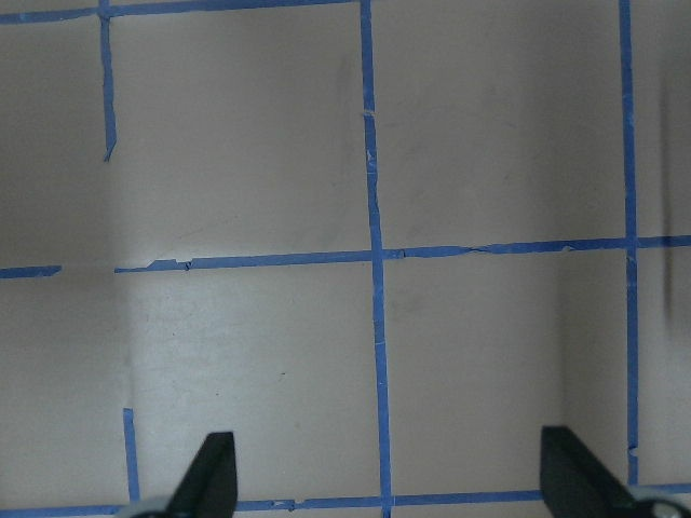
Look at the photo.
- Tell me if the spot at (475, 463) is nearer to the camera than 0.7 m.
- yes
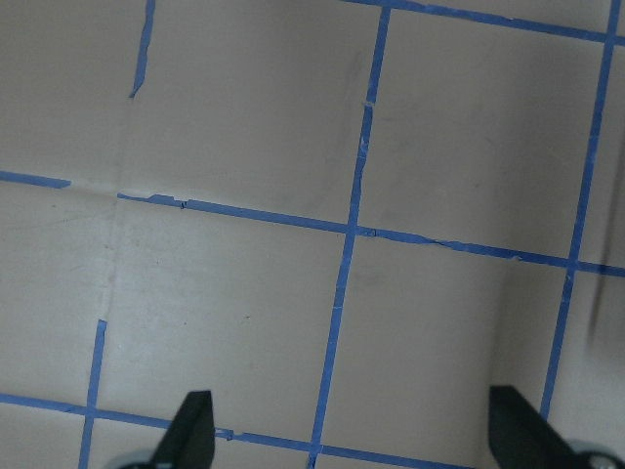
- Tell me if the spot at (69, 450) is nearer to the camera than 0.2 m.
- no
